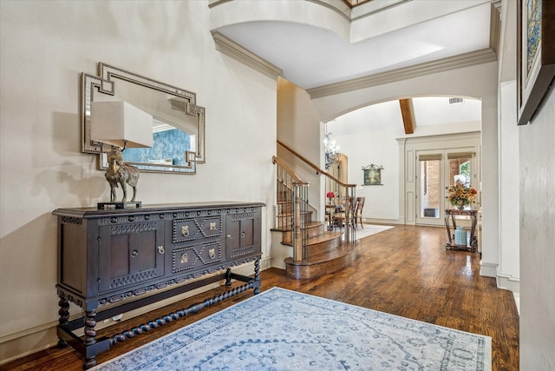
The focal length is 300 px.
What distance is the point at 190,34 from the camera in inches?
129

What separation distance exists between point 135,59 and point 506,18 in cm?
343

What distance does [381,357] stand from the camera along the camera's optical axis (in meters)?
2.03

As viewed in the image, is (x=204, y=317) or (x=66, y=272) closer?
(x=66, y=272)

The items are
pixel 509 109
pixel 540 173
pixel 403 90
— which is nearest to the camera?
pixel 540 173

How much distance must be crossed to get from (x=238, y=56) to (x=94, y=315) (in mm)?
3313

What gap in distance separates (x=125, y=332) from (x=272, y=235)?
8.14ft

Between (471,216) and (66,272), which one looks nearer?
(66,272)

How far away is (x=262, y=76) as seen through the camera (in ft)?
14.4

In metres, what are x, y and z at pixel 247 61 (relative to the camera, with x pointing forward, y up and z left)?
(4.09, 1.71, 0.41)

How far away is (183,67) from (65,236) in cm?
202

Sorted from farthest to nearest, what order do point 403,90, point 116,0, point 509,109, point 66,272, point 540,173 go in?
point 403,90 → point 509,109 → point 116,0 → point 66,272 → point 540,173

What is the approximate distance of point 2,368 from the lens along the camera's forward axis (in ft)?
6.31

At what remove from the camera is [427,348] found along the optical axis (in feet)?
7.00

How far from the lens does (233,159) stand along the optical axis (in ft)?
12.6

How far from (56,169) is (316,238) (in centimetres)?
354

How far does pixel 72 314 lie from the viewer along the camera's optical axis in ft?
7.55

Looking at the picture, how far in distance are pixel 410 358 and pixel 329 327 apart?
0.65m

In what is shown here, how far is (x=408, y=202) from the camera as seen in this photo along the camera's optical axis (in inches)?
377

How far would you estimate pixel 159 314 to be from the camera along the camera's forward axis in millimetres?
2756

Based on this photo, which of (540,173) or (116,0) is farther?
(116,0)

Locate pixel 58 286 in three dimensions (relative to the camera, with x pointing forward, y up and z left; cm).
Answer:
(217, -74, 160)

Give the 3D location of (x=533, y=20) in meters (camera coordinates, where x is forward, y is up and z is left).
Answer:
(0.81, 0.45, -0.70)
